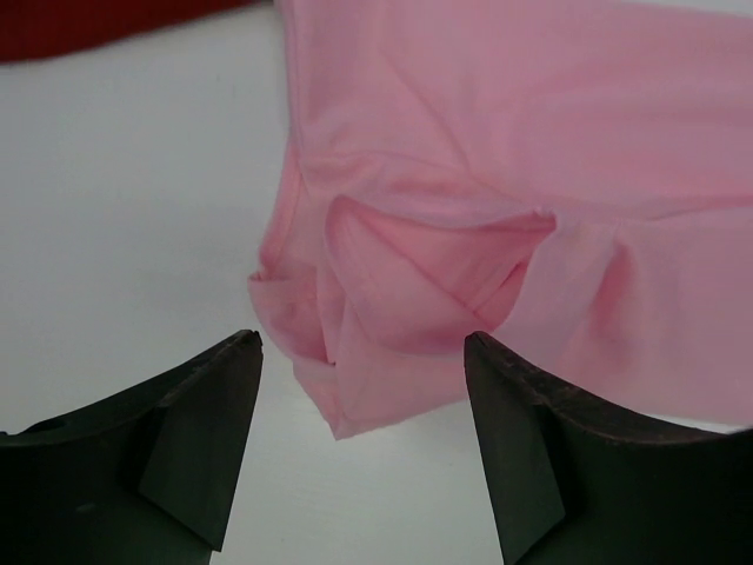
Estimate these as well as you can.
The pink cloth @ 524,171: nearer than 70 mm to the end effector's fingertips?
no
